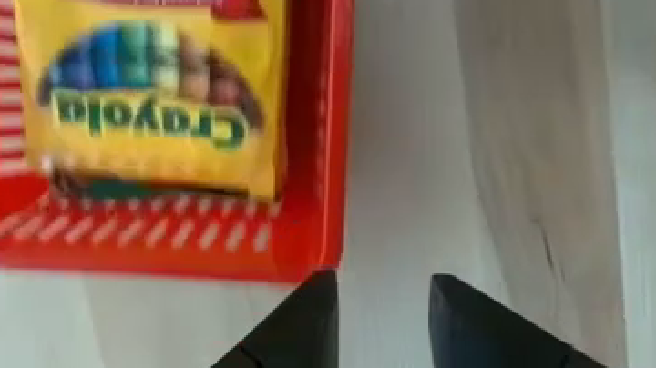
Depth estimate for the spot at pixel (277, 0), please. Answer in centimetres. Answer: 14.4cm
The spot at pixel (210, 243) from the spot at pixel (256, 181), distance? Answer in centimetres. Answer: 2.1cm
Tell me the distance from the camera to the spot at pixel (210, 243). Answer in centimetres. Answer: 15.0cm
i need the depth for the spot at pixel (252, 133)
Answer in centimetres. Answer: 15.5cm
Tell me the distance from the camera to the spot at pixel (39, 306). Answer in centimetres. Answer: 20.5cm
So which is further, the spot at pixel (256, 181) or the spot at pixel (334, 115)? Answer: the spot at pixel (256, 181)
